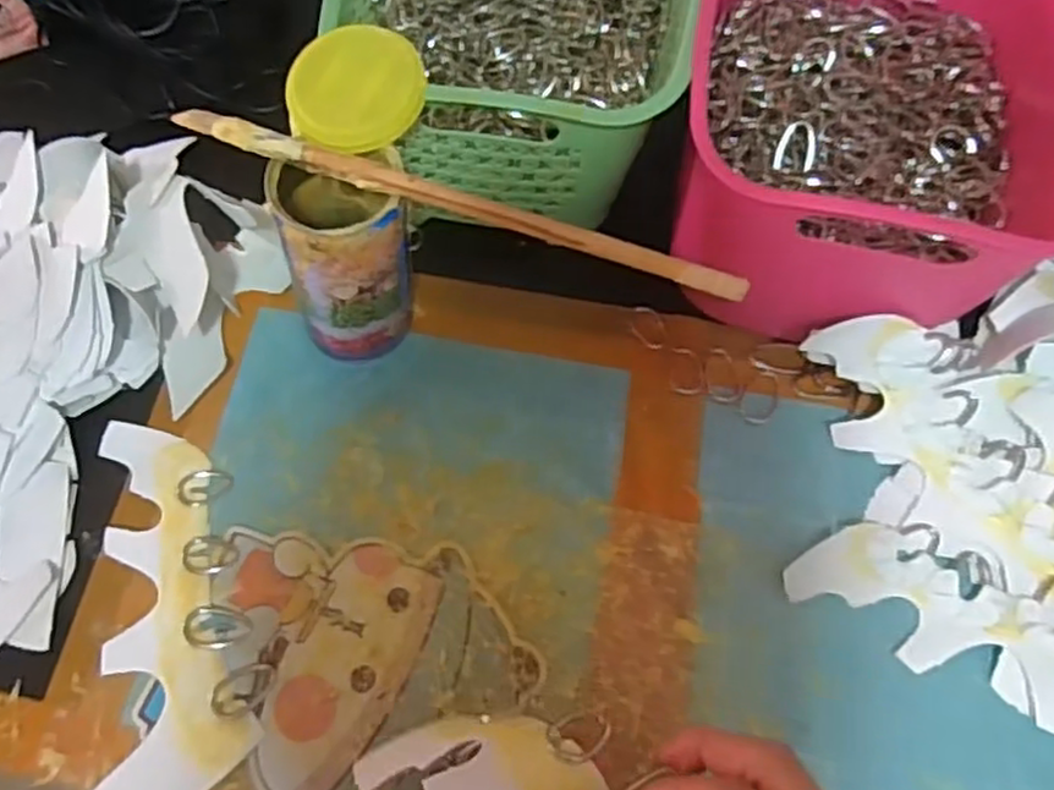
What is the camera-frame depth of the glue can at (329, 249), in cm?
43.4
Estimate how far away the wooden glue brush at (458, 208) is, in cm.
36.8
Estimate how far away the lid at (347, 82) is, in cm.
38.5
